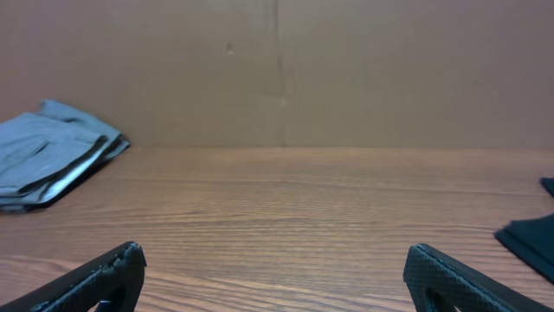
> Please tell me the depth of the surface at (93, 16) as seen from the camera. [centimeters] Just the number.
59.1
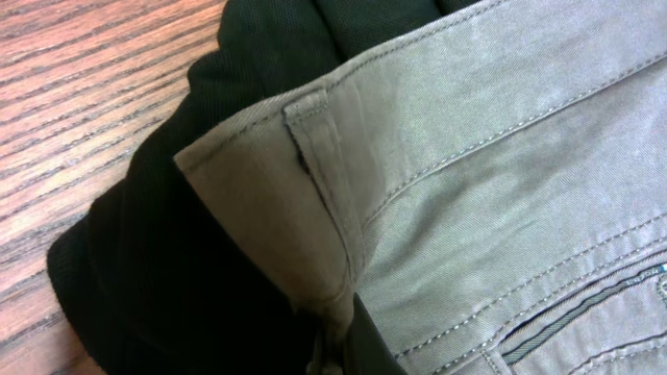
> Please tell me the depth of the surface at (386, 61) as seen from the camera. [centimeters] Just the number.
9.6
